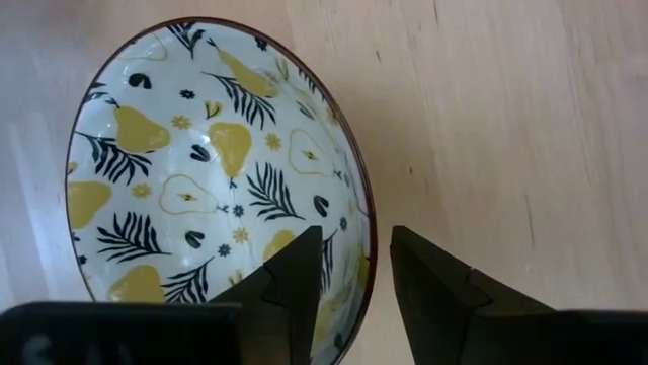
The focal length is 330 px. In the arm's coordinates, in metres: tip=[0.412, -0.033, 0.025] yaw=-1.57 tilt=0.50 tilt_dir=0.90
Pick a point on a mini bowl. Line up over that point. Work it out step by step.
Mini bowl: pixel (203, 152)
Going straight down, the gripper lands at: (376, 231)
Offset right in the picture ~ -0.074 m
Offset up in the picture ~ 0.032 m
Picture right, in the arm's axes = (cos(yaw), sin(yaw)) = (cos(-1.57), sin(-1.57)) = (0.001, -1.000)
Picture up, in the arm's axes = (-sin(yaw), cos(yaw)) = (1.000, 0.001)
Move = offset right * picture right + offset up * picture up = -0.074 * (0.001, -1.000) + 0.032 * (1.000, 0.001) = (0.032, 0.074) m
New position = tip + move = (0.412, -0.033) + (0.032, 0.074) = (0.444, 0.041) m
Distance to move = sqrt(0.032**2 + 0.074**2) = 0.081 m
Already lined up (within 0.02 m)? 0.081 >= 0.02, so no
